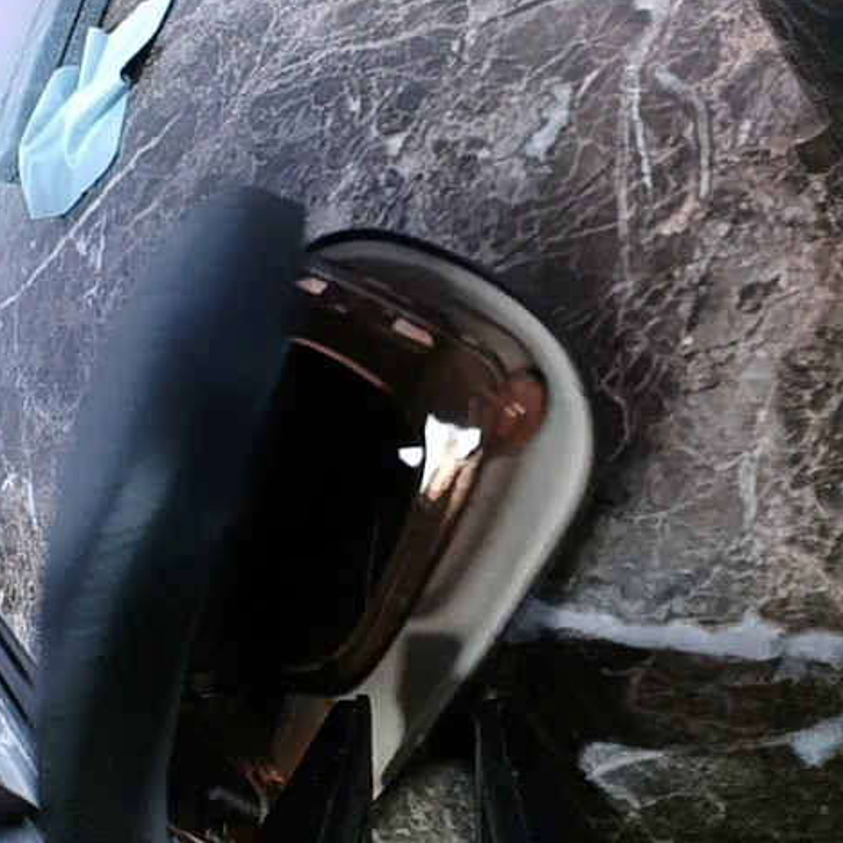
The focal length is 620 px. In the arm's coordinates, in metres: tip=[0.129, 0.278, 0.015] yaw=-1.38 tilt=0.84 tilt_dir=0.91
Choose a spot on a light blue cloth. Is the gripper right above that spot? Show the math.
Light blue cloth: at (69, 145)
Spot straight below the gripper: (425, 724)
Gap right in the picture ≈ -0.223 m
Gap up in the picture ≈ 0.211 m
Picture right, in the arm's axes = (cos(yaw), sin(yaw)) = (cos(-1.38), sin(-1.38)) = (0.190, -0.982)
Picture up, in the arm's axes = (-sin(yaw), cos(yaw)) = (0.982, 0.190)
Move = gap right * picture right + gap up * picture up = -0.223 * (0.190, -0.982) + 0.211 * (0.982, 0.190) = (0.165, 0.259) m
Goal = tip + move = (0.129, 0.278) + (0.165, 0.259) = (0.294, 0.537) m
Length of the move = sqrt(0.165^2 + 0.259^2) = 0.307 m
Lined up (within 0.02 m)? 0.307 >= 0.02, so no
